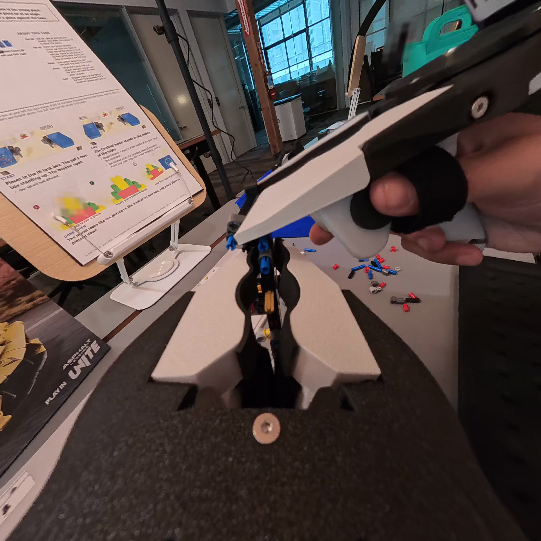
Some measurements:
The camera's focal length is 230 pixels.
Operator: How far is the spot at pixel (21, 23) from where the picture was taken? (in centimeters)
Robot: About 37.2cm from the camera.
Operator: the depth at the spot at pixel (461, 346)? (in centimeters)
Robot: Somewhere near 23.5cm.
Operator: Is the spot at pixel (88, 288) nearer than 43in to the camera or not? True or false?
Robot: false
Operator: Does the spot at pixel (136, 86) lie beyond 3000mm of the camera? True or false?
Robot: true
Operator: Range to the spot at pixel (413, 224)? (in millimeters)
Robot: 107mm from the camera.
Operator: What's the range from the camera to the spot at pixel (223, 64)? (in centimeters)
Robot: Its depth is about 471.8cm.
